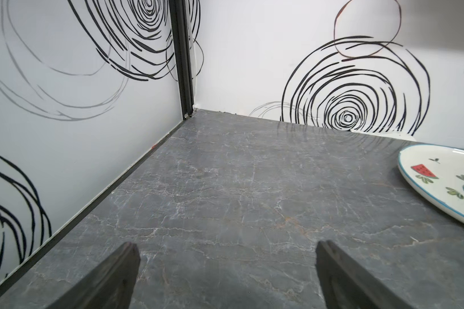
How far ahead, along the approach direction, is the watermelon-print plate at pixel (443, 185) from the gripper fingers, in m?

Approx. 0.173 m.

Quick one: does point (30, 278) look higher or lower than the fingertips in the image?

Lower.

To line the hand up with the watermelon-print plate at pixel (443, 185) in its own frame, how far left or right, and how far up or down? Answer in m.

Right 0.340 m, then down 0.104 m.

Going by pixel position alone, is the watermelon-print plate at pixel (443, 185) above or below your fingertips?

Above.

